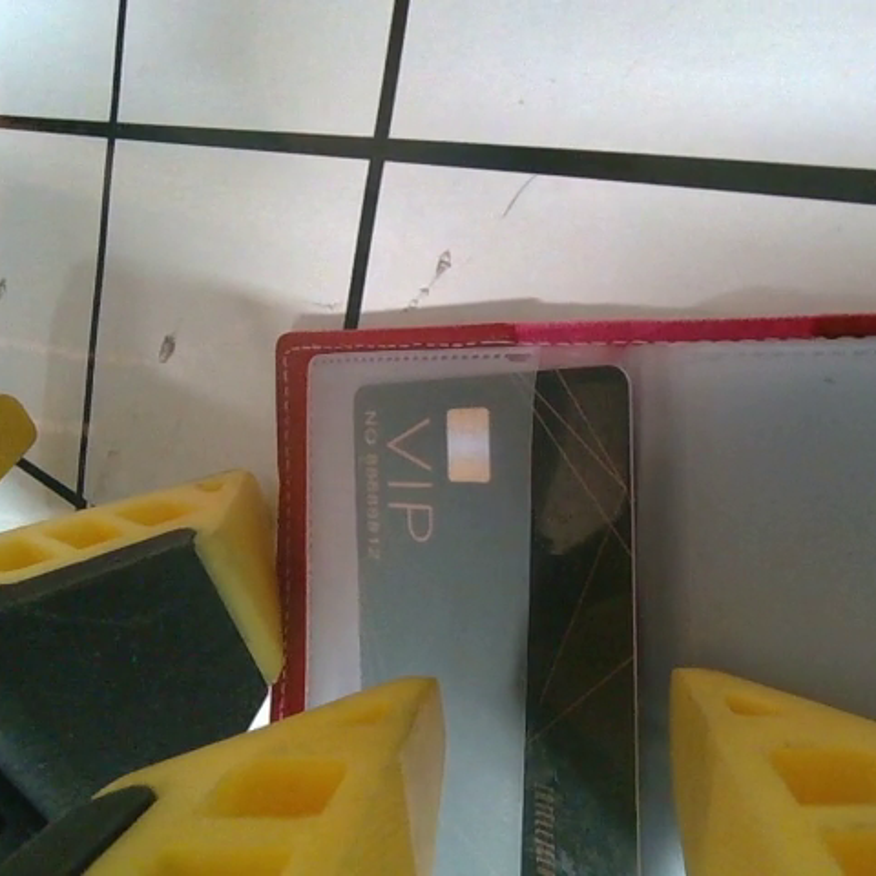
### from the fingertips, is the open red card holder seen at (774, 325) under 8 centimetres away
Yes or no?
yes

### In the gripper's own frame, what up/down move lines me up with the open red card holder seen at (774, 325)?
up: 4.6 centimetres

